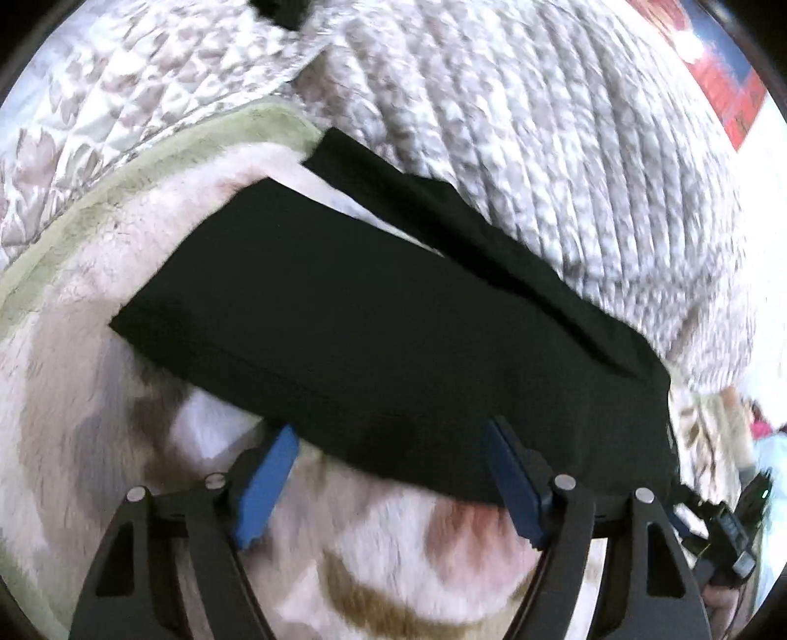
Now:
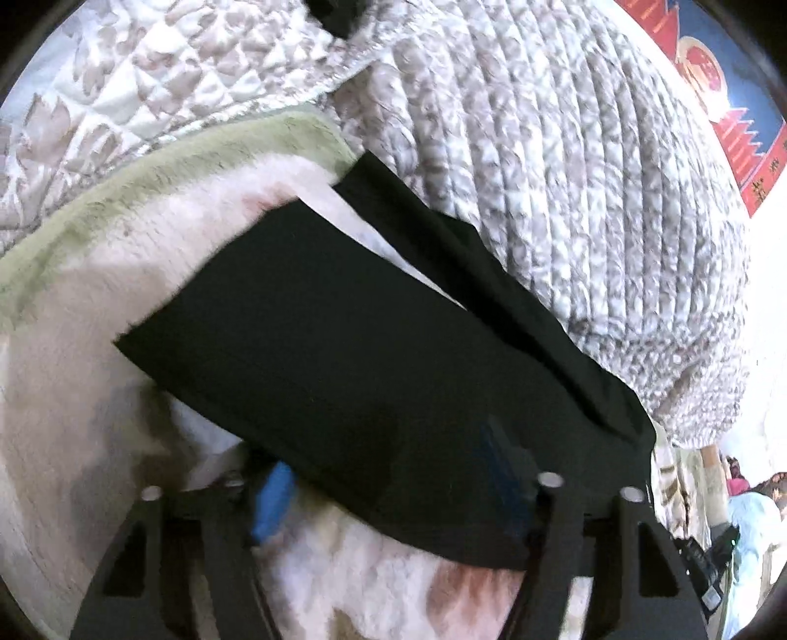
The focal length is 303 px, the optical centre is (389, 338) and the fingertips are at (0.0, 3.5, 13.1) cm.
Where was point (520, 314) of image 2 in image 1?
[510, 263]
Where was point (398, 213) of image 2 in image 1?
[371, 180]
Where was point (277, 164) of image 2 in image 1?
[247, 151]
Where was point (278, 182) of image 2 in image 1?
[249, 167]
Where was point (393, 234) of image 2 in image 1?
[367, 198]
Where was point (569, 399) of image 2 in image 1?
[573, 343]
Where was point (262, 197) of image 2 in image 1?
[235, 180]
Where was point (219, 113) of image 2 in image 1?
[188, 118]
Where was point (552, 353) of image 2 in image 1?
[549, 299]
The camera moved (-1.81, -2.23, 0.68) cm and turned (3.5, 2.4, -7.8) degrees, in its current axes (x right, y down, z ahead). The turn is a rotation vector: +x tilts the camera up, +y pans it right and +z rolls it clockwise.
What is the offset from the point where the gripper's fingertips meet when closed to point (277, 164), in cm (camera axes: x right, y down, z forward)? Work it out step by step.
In image 1: (247, 151)
Lens distortion: too large to triangulate
Depth ≈ 18.1 cm
Right of the camera ≈ -8.1 cm
Down from the camera ≈ -12.5 cm
Offset = (right, down, depth) - fingertips = (-8.1, -12.5, 18.1) - (0.0, 3.5, 13.1) = (-8.1, -16.0, 5.0) cm
Between the fingers? no
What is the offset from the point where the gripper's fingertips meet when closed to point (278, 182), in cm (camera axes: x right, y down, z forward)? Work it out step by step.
In image 1: (249, 167)
Lens distortion: too large to triangulate
Depth ≈ 17.3 cm
Right of the camera ≈ -7.4 cm
Down from the camera ≈ -10.3 cm
Offset = (right, down, depth) - fingertips = (-7.4, -10.3, 17.3) - (0.0, 3.5, 13.1) = (-7.4, -13.8, 4.2) cm
Between the fingers? no
